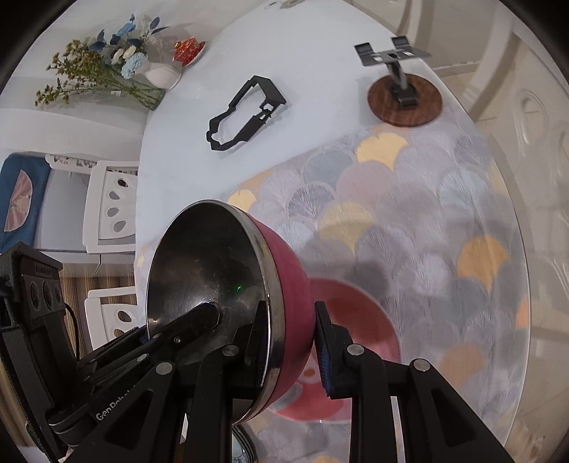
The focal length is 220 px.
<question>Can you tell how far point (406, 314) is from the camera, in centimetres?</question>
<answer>I'd say 18.5 cm.</answer>
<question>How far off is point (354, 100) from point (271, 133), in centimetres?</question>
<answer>Close to 13.1 cm.</answer>
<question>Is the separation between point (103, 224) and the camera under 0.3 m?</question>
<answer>No</answer>
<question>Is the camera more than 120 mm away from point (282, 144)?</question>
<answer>Yes</answer>
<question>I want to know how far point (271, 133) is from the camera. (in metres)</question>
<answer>I'd estimate 0.294 m.</answer>
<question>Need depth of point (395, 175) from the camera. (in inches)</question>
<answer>Roughly 7.6 in from the viewpoint.</answer>
